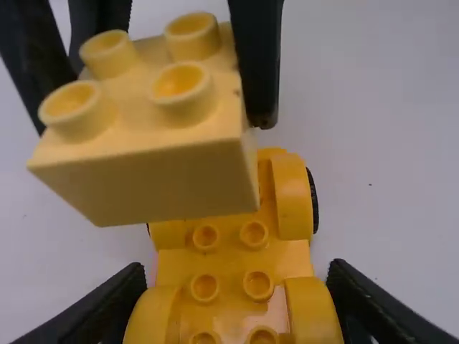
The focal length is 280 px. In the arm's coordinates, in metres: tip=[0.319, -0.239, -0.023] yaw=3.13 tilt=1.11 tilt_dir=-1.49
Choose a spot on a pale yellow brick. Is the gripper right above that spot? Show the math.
Pale yellow brick: at (147, 172)
Spot straight below the gripper: (237, 276)
Error right in the picture ≈ -0.002 m
Error up in the picture ≈ -0.005 m (measured parallel to the ground, though from here the point appears above the landing spot)
Picture right, in the arm's axes = (cos(yaw), sin(yaw)) = (cos(3.13), sin(3.13)) = (-1.000, 0.012)
Picture up, in the arm's axes = (-sin(yaw), cos(yaw)) = (-0.012, -1.000)
Move = error right * picture right + error up * picture up = -0.002 * (-1.000, 0.012) + (-0.005) * (-0.012, -1.000) = (0.002, 0.005) m
New position = tip + move = (0.319, -0.239) + (0.002, 0.005) = (0.321, -0.234) m
Length of the move = sqrt(0.002^2 + 0.005^2) = 0.005 m
Lined up (within 0.02 m)? 0.005 < 0.02, so yes
